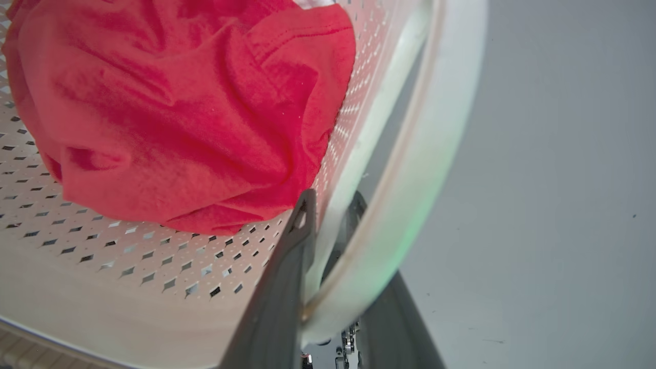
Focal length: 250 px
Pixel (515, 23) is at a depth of 265 mm.
